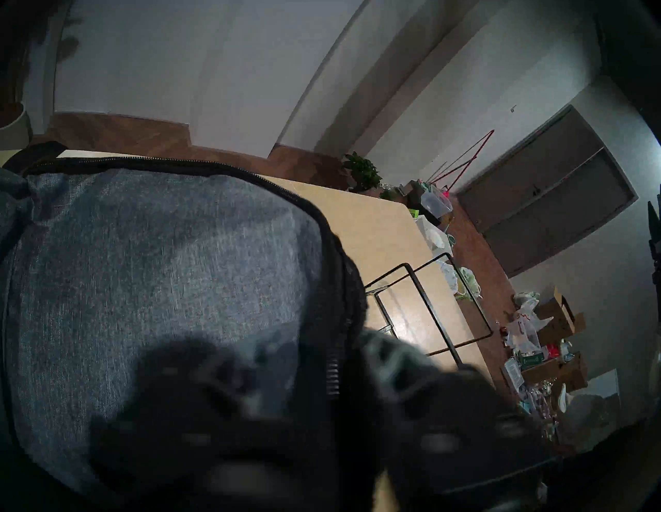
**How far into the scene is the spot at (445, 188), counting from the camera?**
3.54 m.

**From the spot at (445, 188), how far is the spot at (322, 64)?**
2.77 m.

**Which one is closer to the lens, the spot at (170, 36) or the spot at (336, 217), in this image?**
The spot at (336, 217).

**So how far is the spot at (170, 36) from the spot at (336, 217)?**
1.33 m.

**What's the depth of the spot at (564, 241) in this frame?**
2.79 m.

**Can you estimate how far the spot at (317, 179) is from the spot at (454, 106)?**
1.25 m.

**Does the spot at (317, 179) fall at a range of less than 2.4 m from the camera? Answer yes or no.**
Yes.

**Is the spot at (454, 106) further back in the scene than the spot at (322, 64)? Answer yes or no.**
Yes.

